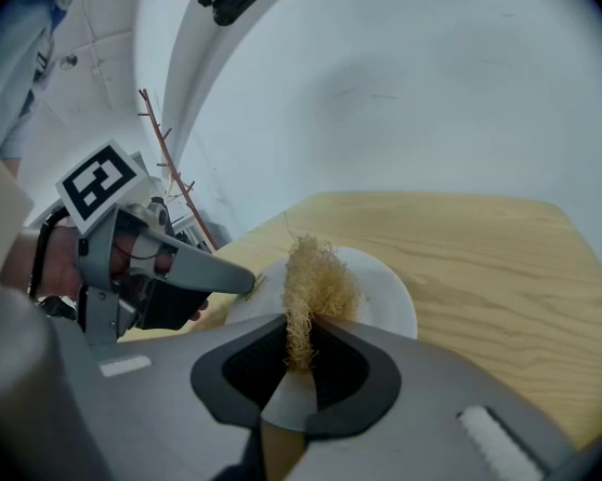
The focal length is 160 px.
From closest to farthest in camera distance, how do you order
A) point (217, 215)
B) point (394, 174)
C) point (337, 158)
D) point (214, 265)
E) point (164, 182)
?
point (214, 265) → point (394, 174) → point (337, 158) → point (217, 215) → point (164, 182)

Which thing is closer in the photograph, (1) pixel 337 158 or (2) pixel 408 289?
(2) pixel 408 289

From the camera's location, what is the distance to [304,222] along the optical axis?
0.339 meters

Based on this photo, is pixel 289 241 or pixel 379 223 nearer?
pixel 379 223

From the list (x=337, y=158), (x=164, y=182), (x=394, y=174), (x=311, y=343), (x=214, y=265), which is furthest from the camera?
(x=164, y=182)

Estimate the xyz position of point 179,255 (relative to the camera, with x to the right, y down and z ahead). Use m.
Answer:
(-0.091, 0.012, 0.106)

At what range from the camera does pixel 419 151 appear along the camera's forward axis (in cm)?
24.8

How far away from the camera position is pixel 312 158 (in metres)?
0.431

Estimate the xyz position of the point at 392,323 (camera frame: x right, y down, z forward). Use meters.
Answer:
(0.072, 0.066, 0.112)

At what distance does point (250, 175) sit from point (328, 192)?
1.333 feet

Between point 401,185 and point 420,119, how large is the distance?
0.456 ft

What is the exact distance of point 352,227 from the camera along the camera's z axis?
261mm

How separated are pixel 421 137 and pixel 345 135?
0.166m

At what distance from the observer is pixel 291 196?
581 mm

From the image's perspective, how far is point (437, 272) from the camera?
136mm

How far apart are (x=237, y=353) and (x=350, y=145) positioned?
41.4 centimetres

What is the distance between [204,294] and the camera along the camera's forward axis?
0.130 m

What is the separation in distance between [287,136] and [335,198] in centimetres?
24.3

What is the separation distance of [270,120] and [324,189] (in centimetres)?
28.0

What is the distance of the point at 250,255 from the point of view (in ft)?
0.938

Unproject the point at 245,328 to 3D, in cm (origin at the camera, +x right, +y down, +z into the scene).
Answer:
(-3.0, 4.8, 8.0)

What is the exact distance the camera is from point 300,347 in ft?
0.297
